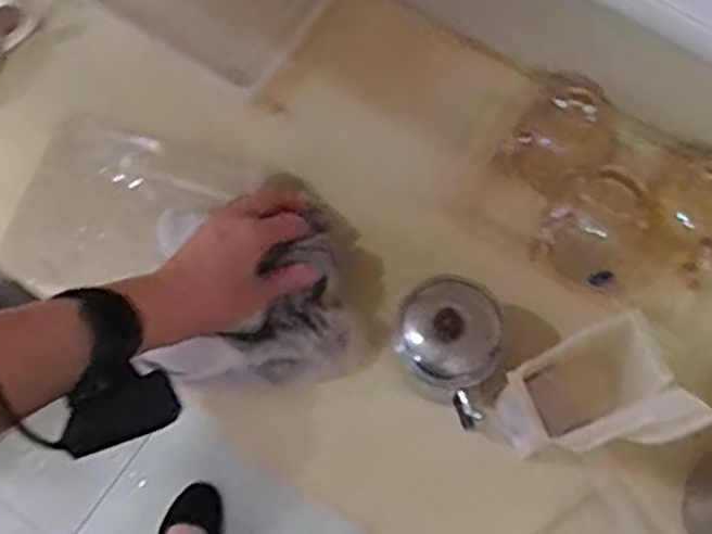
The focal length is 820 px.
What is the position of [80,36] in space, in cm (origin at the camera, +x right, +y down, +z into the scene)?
(-25.4, -21.3, 76.0)

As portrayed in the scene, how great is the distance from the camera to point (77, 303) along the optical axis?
484mm

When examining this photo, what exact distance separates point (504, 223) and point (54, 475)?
1.118 metres

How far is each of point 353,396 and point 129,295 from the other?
19.8cm

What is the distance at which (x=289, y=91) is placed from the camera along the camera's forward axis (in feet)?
2.412

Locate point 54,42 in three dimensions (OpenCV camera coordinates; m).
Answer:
(-0.284, -0.212, 0.777)

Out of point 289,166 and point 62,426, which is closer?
point 62,426

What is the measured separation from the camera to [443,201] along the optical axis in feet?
2.283

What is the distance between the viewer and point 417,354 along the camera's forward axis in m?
0.595

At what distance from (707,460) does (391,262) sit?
0.292 meters

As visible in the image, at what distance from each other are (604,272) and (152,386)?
34.1 centimetres

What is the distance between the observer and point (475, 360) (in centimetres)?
56.6

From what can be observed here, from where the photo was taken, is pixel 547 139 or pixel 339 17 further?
pixel 339 17

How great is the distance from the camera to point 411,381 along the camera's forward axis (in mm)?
637

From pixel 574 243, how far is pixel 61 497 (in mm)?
1191

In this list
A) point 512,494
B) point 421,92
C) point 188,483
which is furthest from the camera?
point 188,483

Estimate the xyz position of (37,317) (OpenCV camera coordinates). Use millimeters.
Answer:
(-181, 29, 468)

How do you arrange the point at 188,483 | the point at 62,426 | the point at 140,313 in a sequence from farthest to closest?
the point at 188,483, the point at 140,313, the point at 62,426

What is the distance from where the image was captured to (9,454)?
1.424m

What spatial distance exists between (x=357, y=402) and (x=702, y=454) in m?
0.263

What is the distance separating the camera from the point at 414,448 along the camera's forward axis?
63.2 cm

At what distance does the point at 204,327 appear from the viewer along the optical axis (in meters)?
0.565

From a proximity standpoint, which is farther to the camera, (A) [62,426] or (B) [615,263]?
(B) [615,263]
